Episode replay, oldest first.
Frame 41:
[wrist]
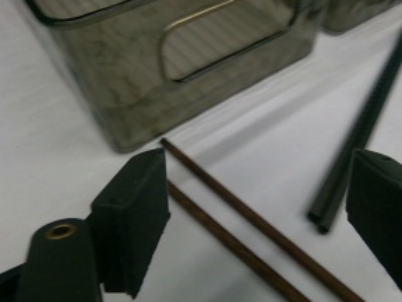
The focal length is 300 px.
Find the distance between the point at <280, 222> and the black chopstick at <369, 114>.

8.8 centimetres.

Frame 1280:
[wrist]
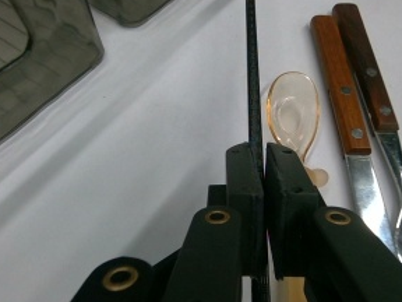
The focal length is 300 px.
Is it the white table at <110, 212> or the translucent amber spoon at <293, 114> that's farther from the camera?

The translucent amber spoon.

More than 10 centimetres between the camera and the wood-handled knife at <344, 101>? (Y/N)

Y.

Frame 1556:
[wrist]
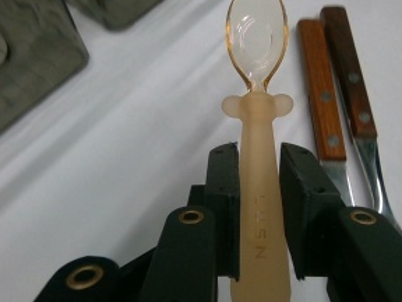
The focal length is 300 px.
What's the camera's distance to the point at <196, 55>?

18.5 centimetres.

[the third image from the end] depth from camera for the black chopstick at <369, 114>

16.8 centimetres.

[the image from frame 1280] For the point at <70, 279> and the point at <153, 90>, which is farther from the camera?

The point at <153, 90>.

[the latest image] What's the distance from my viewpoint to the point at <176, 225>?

6.8 centimetres.

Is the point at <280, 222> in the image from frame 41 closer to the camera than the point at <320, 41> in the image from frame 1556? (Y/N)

Y.

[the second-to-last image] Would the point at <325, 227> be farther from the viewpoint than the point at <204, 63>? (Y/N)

N.

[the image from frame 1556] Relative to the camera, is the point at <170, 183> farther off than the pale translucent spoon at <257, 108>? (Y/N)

Y.

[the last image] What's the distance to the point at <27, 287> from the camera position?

13.2 centimetres.

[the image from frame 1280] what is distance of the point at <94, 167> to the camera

14.7 centimetres.

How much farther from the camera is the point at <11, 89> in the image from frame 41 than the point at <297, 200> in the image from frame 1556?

12.3 centimetres.

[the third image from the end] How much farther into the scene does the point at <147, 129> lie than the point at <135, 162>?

7.0 centimetres.

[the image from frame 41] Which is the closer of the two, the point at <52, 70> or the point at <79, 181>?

The point at <79, 181>.

